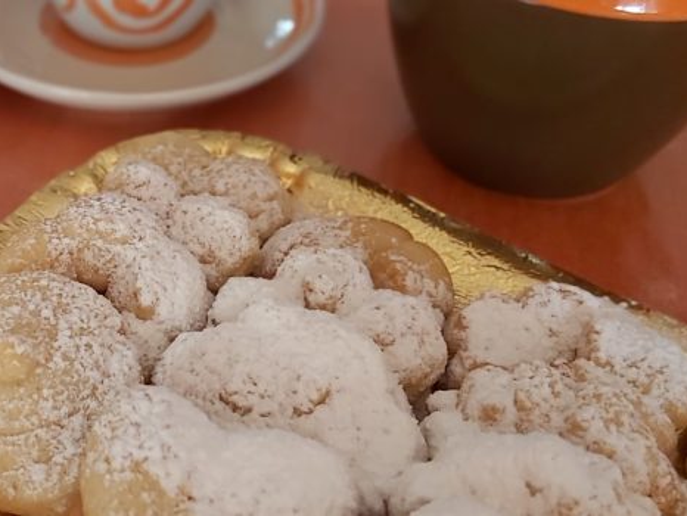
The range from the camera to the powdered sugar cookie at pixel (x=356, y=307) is 32 centimeters.
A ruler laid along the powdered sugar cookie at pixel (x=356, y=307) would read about 5 centimeters.
